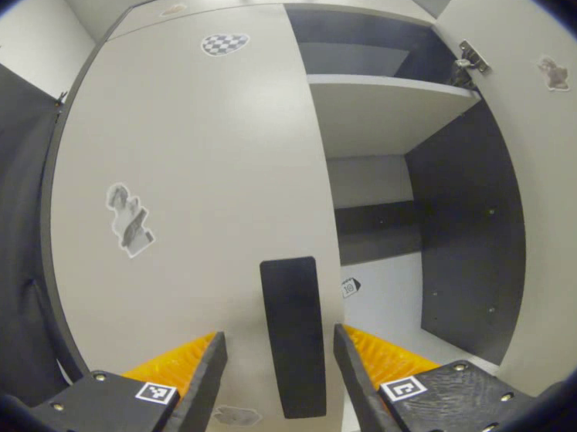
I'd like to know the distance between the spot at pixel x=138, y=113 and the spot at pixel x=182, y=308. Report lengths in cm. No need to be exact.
17

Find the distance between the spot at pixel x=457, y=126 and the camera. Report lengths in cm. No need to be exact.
29

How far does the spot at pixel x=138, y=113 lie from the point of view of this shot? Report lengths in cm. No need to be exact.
15

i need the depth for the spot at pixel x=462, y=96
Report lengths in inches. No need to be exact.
9

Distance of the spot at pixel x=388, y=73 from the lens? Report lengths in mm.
410

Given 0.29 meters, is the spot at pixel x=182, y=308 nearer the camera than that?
Yes

